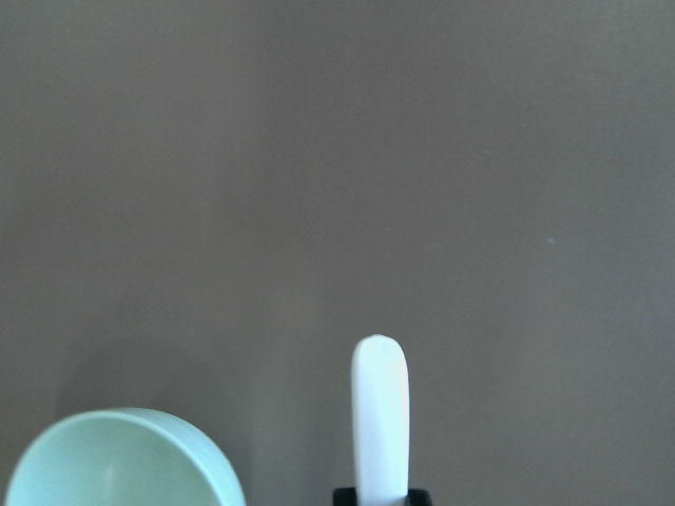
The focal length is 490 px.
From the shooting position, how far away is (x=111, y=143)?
1.012 feet

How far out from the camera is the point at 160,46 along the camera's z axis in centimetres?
30.1

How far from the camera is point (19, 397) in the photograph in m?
0.323

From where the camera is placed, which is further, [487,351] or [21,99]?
[21,99]

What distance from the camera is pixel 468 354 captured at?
0.260 meters

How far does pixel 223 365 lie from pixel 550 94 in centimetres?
23.6

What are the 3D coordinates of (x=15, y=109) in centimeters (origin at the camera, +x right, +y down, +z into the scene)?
(-21.6, -9.5, 32.5)

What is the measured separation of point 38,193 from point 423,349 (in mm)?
266

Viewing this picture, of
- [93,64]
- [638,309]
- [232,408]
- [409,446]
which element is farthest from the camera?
[93,64]

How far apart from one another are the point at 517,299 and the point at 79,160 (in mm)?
279

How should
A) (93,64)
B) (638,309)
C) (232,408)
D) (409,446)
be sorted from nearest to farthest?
(638,309), (409,446), (232,408), (93,64)

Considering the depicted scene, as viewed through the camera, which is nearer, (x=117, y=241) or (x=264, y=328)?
(x=264, y=328)

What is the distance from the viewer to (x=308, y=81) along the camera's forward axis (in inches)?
11.04

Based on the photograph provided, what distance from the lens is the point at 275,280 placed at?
28.4 centimetres

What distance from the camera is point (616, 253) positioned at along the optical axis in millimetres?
245

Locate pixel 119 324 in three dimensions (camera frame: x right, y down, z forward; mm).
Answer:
(-138, 46, 306)

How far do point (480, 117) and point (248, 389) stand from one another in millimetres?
202

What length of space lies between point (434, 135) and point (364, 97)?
4.5 centimetres

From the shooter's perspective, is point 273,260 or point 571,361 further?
point 273,260

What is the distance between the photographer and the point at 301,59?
28.1 cm

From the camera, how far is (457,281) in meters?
0.262

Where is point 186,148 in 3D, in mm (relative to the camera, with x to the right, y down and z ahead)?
(-93, -63, 297)

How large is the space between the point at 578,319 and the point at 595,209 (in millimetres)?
57
